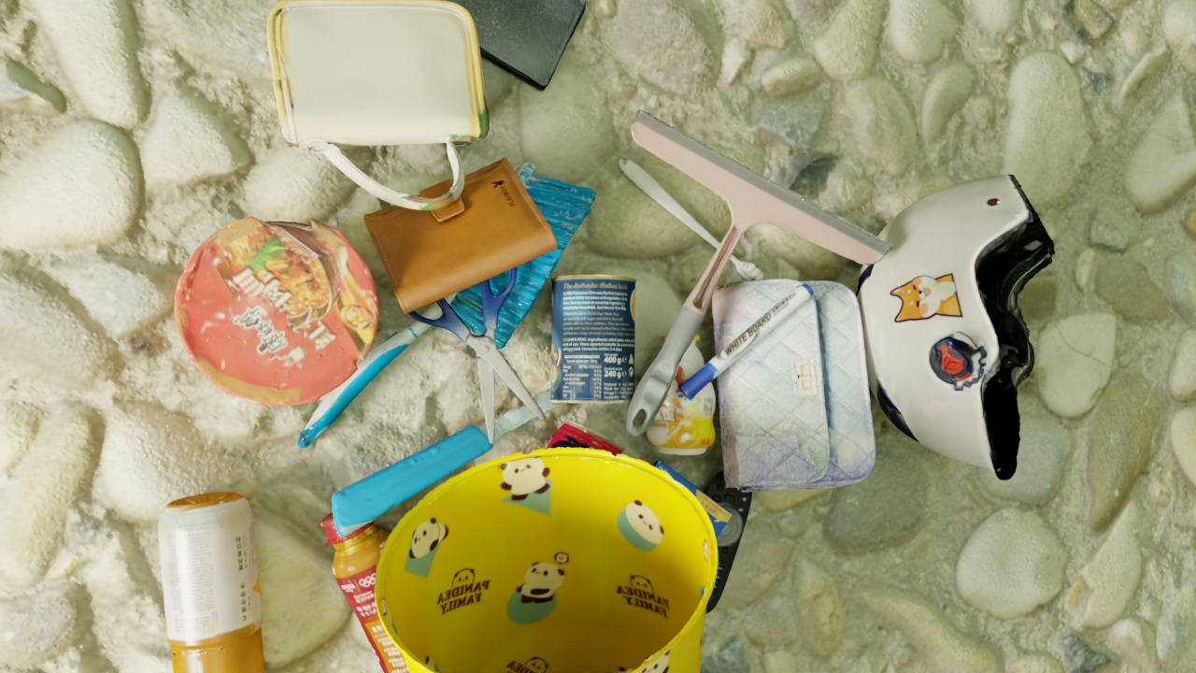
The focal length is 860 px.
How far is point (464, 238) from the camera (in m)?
0.672
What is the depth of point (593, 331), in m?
0.715
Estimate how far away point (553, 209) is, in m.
0.701
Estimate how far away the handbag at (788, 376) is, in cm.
78.4
